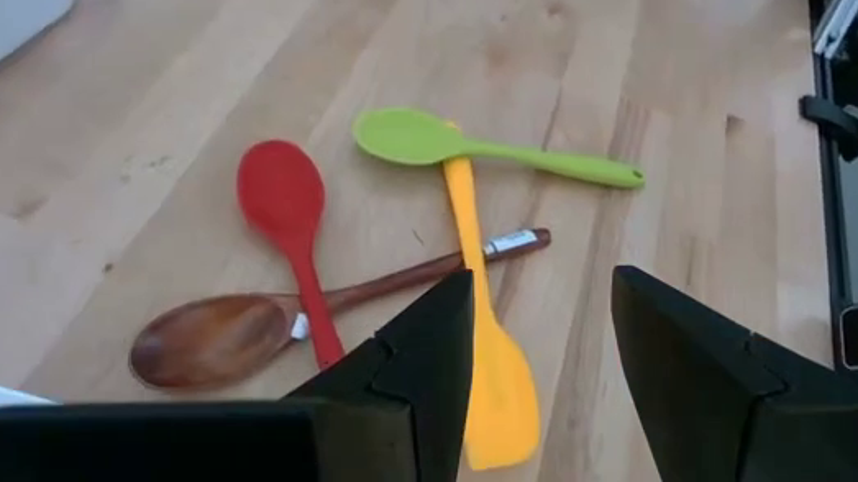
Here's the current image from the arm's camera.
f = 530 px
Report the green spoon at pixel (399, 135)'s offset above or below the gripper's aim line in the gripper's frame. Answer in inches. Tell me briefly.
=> Move 0.8 inches down.
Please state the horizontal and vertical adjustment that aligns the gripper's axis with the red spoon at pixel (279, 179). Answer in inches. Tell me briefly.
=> Go 4.8 inches left and 1.4 inches down.
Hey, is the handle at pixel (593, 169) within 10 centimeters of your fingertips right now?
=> No
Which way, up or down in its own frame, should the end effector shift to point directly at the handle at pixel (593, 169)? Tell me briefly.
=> It's down.
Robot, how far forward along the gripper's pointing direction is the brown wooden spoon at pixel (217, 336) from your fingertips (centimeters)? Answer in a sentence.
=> The axial distance from the jaws to the brown wooden spoon at pixel (217, 336) is 10.7 centimeters.
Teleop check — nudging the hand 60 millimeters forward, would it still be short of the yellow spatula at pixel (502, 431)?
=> Yes
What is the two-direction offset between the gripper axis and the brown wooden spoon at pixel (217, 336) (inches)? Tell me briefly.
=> The gripper should go 5.3 inches left and 3.5 inches down.
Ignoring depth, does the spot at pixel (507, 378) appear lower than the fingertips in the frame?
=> Yes.
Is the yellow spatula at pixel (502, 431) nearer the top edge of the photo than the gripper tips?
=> No.
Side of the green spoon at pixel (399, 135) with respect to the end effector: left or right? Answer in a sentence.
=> With respect to the fingers, the green spoon at pixel (399, 135) is located on the left.
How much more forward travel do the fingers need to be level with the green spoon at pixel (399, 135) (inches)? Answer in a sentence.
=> The gripper's remaining advance to be level with the green spoon at pixel (399, 135) is 8.3 inches.
